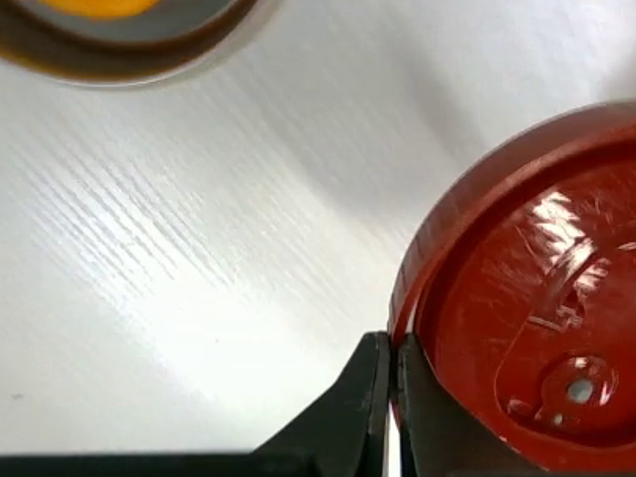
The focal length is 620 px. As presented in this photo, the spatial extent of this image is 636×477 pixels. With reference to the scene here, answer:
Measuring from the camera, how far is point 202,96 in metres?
0.233

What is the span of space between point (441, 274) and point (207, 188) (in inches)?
5.24

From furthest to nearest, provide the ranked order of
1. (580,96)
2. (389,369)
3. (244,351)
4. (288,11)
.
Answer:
(244,351), (580,96), (288,11), (389,369)

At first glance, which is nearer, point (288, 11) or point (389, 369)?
point (389, 369)

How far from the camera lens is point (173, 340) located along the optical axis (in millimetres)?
272

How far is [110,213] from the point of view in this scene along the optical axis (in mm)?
247

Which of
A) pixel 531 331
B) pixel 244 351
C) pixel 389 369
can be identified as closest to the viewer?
pixel 389 369

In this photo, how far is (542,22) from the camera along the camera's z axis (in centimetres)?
23.4

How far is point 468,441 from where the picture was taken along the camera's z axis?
0.080 metres

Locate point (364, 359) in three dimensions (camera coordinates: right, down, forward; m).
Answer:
(0.009, 0.024, 0.121)

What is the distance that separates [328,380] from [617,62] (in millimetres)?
188

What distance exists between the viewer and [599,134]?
11.5 centimetres

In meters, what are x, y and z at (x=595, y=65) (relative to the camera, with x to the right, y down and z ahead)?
(0.113, -0.071, 0.242)

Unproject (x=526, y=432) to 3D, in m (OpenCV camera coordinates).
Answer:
(0.053, 0.050, 0.151)

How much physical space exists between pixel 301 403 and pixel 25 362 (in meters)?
0.119

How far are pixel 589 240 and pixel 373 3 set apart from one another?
13.3cm

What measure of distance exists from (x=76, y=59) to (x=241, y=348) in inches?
5.49

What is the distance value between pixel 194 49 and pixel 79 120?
5.1 centimetres

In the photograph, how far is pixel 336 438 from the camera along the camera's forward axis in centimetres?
8.3

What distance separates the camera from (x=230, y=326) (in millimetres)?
272

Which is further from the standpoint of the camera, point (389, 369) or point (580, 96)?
point (580, 96)

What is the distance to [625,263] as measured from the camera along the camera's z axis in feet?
0.440

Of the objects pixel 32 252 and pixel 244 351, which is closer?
pixel 32 252
